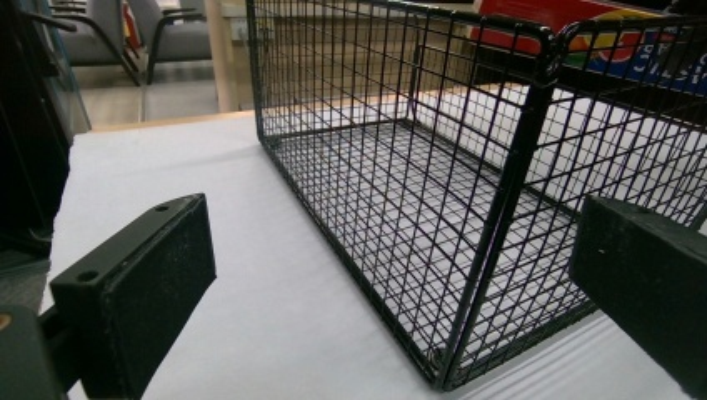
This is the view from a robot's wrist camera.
1. Estimate depth: the spot at pixel (x=62, y=260).
24.8 cm
2. I want to know how far the spot at pixel (x=62, y=260) is from the spot at pixel (x=164, y=199).
8.8 cm
3. The spot at pixel (x=164, y=199) is how far from the camera?
31.7 cm
